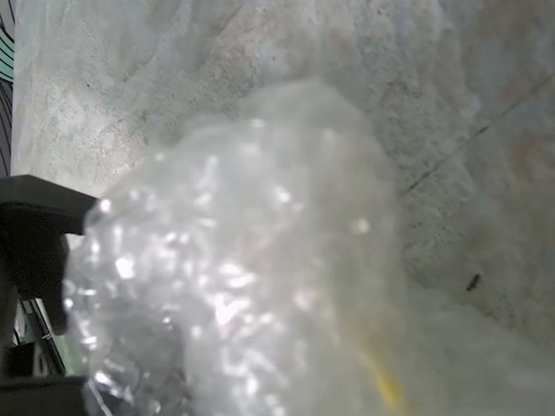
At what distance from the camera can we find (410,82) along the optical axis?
104 millimetres

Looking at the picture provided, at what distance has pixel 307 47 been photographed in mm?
124

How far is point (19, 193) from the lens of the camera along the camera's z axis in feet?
0.367

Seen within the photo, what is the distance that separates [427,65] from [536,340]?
0.226ft

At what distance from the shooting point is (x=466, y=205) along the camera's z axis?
96 mm

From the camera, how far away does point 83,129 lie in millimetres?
253

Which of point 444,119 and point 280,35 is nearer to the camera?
point 444,119

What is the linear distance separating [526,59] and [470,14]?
1.7 cm

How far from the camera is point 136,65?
197mm

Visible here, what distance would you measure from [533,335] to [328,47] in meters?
0.093

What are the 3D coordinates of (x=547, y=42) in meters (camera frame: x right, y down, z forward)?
(0.059, -0.034, 0.087)

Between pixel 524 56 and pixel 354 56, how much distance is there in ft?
0.139

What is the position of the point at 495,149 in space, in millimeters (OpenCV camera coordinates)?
(52, -13, 92)

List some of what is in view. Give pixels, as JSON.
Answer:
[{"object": "bowl", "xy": [395, 391]}]

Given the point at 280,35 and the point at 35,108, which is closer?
the point at 280,35

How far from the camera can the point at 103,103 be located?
230 millimetres

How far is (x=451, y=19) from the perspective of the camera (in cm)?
9.8
